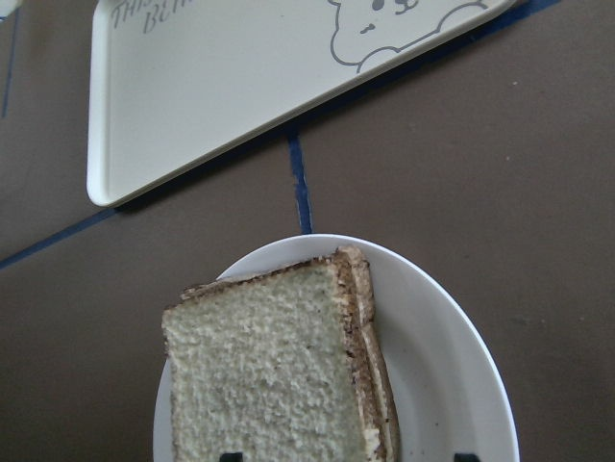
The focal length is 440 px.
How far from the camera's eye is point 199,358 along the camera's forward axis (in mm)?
229

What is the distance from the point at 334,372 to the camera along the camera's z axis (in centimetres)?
19.7

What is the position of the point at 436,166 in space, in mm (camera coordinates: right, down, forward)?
(75, -37, 262)

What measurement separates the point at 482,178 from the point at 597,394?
0.384 ft

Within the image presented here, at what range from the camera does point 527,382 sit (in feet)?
0.687

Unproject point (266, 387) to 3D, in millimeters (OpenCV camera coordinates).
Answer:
(-20, 74, 209)

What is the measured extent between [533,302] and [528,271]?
15 mm

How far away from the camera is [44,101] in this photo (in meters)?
0.540

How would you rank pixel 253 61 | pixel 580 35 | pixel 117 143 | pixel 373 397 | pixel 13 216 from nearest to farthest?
pixel 373 397 < pixel 580 35 < pixel 253 61 < pixel 117 143 < pixel 13 216

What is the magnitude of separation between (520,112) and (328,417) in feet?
0.623

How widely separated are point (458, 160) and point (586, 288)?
94 millimetres

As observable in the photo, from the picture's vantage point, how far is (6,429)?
0.400 metres

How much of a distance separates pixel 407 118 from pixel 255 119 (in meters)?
0.123

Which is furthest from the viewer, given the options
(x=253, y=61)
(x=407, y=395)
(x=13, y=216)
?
(x=13, y=216)

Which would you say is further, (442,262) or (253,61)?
(253,61)

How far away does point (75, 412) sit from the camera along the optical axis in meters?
0.360

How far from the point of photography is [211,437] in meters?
0.215

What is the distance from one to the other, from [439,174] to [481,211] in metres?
0.033

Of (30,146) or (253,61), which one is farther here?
(30,146)

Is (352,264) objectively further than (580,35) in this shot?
No

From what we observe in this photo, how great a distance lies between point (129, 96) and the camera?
45.1 centimetres

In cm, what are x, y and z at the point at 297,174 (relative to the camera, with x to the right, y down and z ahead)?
(-0.8, -3.8, 31.2)

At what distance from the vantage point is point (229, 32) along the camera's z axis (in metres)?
0.394
